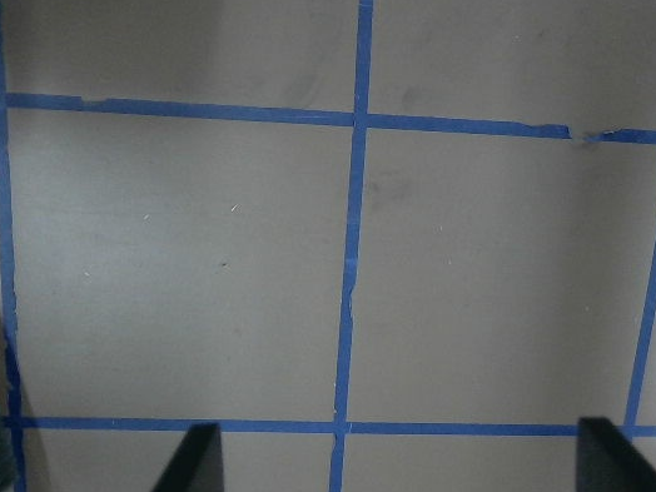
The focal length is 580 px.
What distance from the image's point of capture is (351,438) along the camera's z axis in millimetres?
465

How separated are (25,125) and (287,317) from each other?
0.738 ft

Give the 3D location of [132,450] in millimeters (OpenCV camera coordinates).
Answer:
(-151, 157, 463)

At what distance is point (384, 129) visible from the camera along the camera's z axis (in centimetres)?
40.8

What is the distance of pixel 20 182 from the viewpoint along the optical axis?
41.1cm

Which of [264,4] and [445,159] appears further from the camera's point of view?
[445,159]

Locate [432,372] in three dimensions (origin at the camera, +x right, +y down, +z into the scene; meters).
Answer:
(0.082, 0.099, 0.454)

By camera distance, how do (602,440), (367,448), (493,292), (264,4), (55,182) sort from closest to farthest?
(602,440)
(264,4)
(55,182)
(493,292)
(367,448)

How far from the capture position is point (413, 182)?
41.7 centimetres

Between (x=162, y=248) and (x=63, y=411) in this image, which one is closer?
(x=162, y=248)

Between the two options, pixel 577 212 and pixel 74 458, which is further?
pixel 74 458

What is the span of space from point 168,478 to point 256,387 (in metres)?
0.34

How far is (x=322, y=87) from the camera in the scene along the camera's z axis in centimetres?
40.0

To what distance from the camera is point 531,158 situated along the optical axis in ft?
1.36

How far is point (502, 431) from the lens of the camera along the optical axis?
18.43 inches

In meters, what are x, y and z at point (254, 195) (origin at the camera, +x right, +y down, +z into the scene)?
(-0.052, -0.036, 0.417)

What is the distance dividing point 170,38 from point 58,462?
1.086 ft

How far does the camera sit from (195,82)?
39.7 cm

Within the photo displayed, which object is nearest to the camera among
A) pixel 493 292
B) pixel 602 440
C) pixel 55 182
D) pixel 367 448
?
pixel 602 440

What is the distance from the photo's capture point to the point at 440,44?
15.51 inches

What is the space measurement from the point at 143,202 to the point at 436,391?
0.26 m

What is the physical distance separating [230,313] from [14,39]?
236 mm

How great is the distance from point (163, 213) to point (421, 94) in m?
0.20
